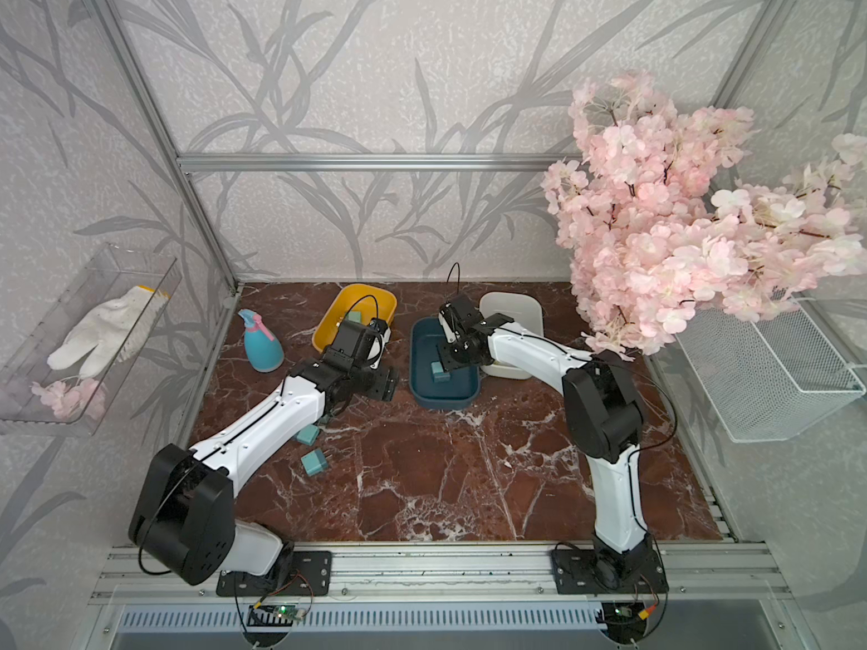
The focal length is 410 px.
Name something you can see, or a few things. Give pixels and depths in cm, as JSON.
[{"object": "white work glove", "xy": [116, 329], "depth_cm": 70.1}, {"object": "teal spray bottle pink trigger", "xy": [265, 355], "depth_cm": 100.6}, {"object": "pink cherry blossom tree", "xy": [650, 232], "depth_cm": 54.1}, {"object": "teal plug", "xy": [309, 434], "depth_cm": 90.4}]
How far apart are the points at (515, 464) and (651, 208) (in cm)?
56.6
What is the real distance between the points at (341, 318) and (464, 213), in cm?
43.7
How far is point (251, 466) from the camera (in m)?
0.48
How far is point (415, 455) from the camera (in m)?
0.90
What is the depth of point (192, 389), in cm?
105.8
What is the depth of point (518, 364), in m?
0.67
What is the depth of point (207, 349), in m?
1.14
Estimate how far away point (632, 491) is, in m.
0.60
